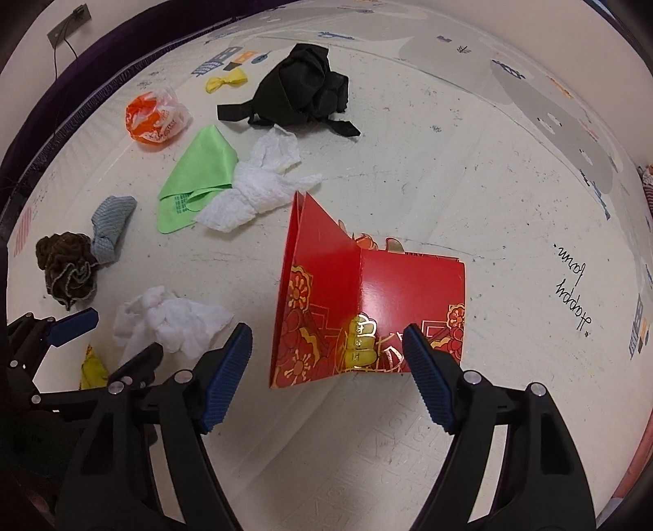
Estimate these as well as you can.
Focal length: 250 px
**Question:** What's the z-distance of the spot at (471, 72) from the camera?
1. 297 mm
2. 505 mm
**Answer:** 1. 297 mm

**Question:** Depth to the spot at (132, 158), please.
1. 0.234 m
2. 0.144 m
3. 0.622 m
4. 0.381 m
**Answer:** 1. 0.234 m

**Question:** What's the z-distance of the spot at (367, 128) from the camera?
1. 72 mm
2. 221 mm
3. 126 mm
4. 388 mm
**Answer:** 2. 221 mm

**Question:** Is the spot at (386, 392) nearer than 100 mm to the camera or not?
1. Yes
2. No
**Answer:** 2. No

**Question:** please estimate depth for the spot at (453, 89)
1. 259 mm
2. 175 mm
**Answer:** 1. 259 mm

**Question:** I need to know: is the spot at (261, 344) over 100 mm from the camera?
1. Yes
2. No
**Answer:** 1. Yes

